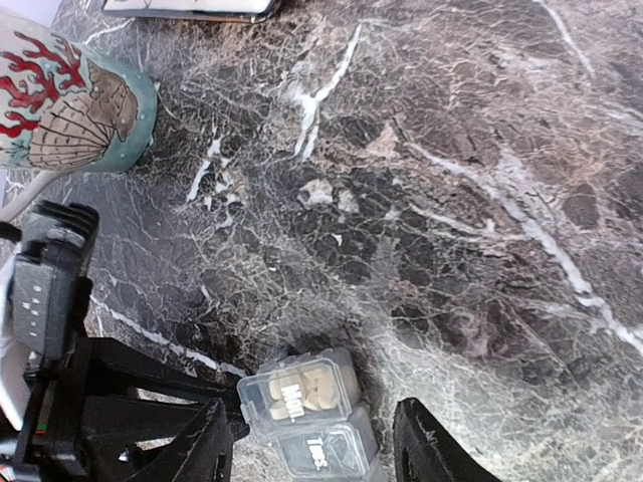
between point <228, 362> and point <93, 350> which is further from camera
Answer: point <228, 362>
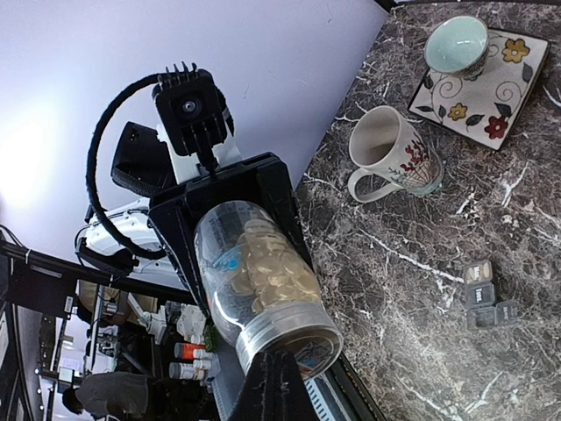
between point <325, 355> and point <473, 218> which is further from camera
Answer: point <473, 218>
